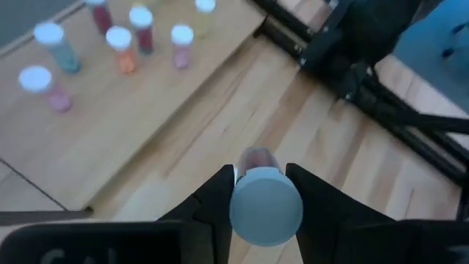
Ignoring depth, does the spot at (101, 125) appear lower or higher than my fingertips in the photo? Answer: Higher
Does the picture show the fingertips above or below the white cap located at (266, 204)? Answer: Above
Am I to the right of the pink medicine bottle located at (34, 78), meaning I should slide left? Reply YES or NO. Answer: YES
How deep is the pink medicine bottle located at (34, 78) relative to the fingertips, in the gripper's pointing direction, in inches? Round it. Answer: Around 5 in
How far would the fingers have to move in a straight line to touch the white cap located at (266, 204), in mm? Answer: Around 28 mm
